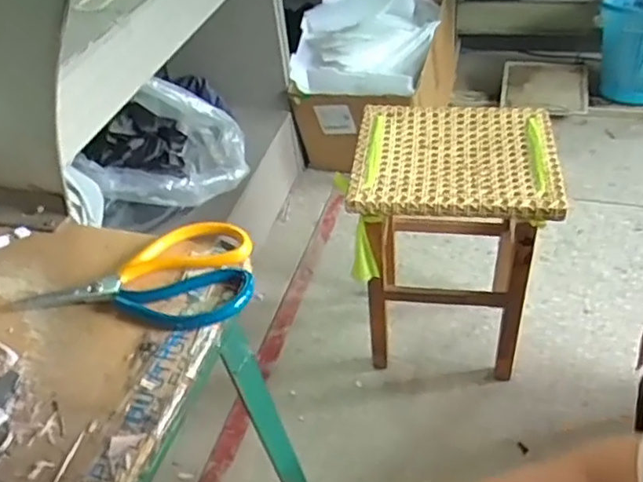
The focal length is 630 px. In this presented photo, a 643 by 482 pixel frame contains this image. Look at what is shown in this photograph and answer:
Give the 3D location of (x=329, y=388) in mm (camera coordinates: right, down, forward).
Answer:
(17, 314, 1338)

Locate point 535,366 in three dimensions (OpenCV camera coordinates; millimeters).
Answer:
(451, 264, 1329)

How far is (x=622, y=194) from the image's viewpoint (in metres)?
1.69

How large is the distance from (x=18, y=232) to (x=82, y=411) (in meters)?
0.22

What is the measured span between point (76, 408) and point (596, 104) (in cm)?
193.7

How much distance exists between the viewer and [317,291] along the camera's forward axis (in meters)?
1.60

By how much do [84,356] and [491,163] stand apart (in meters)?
0.79

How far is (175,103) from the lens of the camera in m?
1.24

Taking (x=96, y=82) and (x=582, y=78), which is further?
(x=582, y=78)

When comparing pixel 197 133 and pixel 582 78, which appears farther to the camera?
pixel 582 78

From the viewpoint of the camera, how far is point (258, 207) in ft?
5.94

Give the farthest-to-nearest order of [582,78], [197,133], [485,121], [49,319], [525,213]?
[582,78]
[197,133]
[485,121]
[525,213]
[49,319]

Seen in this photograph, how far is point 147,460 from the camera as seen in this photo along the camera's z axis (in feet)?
1.27

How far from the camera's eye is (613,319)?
139.2 centimetres

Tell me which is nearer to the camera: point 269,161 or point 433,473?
point 433,473

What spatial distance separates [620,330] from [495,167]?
22.59 inches

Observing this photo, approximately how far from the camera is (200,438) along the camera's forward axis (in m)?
1.27

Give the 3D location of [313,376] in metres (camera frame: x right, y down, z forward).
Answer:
(-0.017, 0.295, 1.371)

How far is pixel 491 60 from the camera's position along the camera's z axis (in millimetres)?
2147

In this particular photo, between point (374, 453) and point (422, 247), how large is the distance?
56.0 centimetres

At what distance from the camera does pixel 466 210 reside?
3.237 ft

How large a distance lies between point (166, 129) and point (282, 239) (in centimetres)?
61.8

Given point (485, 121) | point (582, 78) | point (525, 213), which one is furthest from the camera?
point (582, 78)
